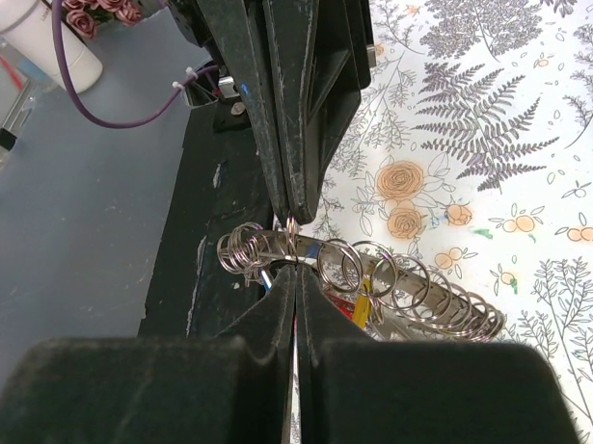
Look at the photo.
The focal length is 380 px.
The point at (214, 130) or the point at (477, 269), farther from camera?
the point at (214, 130)

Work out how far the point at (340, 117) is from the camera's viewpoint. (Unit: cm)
17.1 cm

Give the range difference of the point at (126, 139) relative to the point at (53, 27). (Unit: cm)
19.0 cm

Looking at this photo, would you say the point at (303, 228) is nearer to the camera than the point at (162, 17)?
yes

